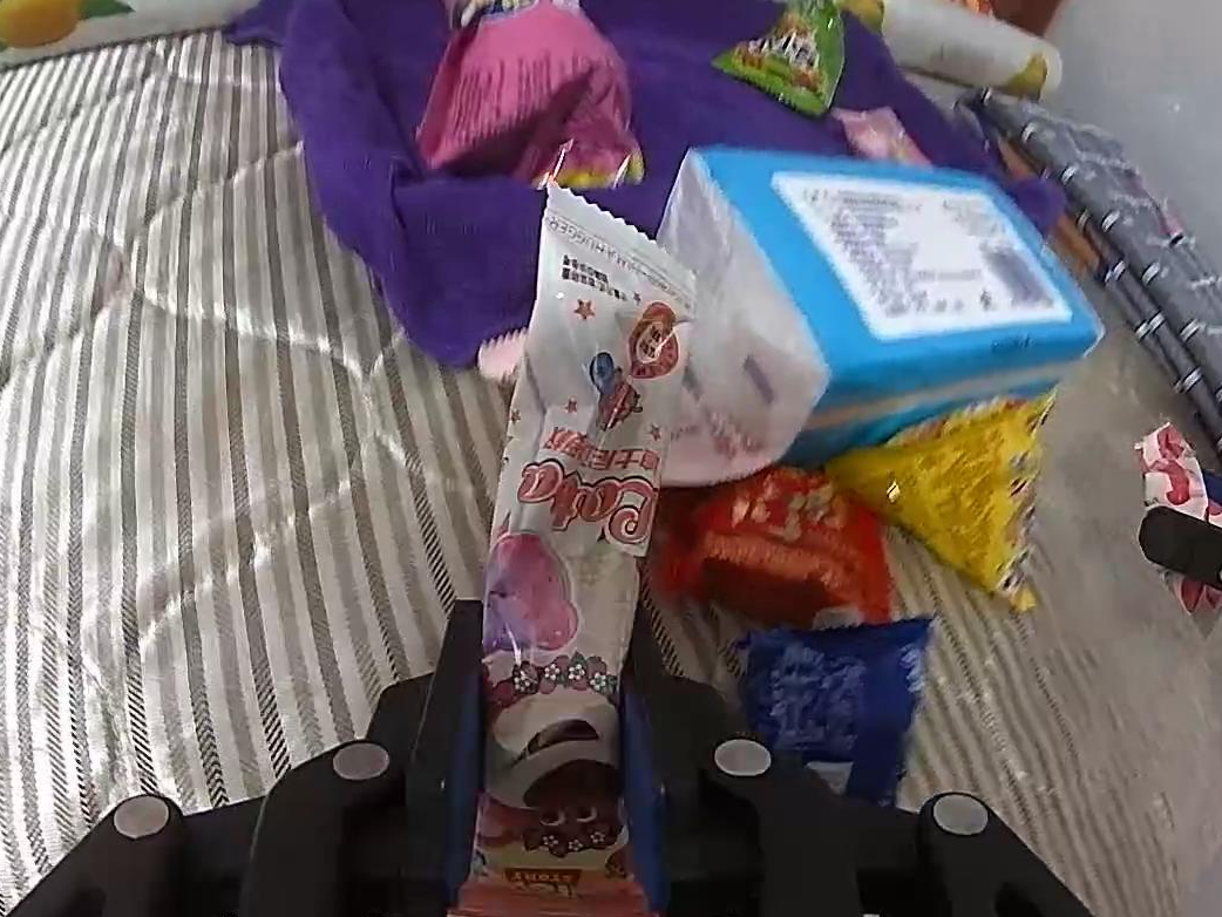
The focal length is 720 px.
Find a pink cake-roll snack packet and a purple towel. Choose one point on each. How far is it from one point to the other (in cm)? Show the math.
Pink cake-roll snack packet: pixel (593, 411), depth ≈ 11.0 cm
Purple towel: pixel (450, 246), depth ≈ 19.6 cm
Gap in the image plane ≈ 6.0 cm
Depth gap = 19.6 − 11.0 = 8.6 cm
Distance = √(gap in the image plane² + depth gap²) = √(6.0² + 8.6²) = 10.5 cm
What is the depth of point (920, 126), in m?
0.34
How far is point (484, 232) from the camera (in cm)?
19.8
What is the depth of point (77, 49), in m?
0.27
